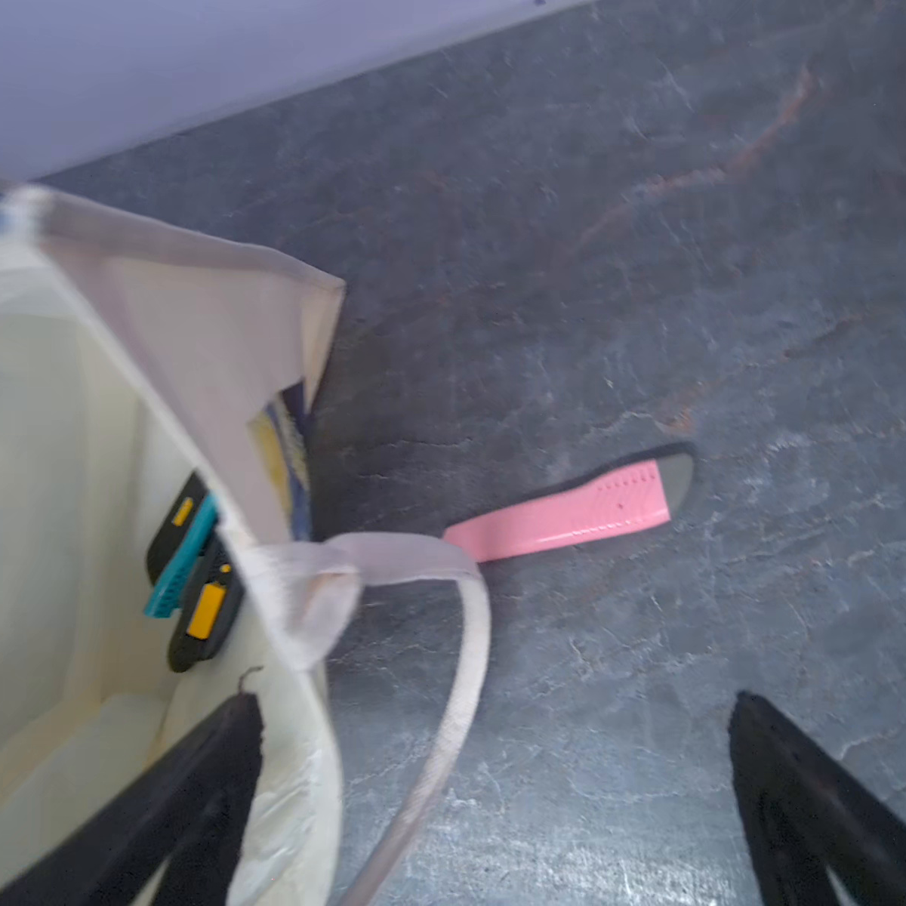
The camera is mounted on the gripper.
<question>Tapping the pink plastic strip at pixel [619, 504] on its left side as the camera sees it: will that move the pink plastic strip at pixel [619, 504] away from the cream strap handle at pixel [302, 596]?</question>
<answer>Yes</answer>
<question>Once the image is turned upside down by a half-turn rotation, is the cream strap handle at pixel [302, 596] on the right or left of the pink plastic strip at pixel [619, 504]?</question>
<answer>Right</answer>
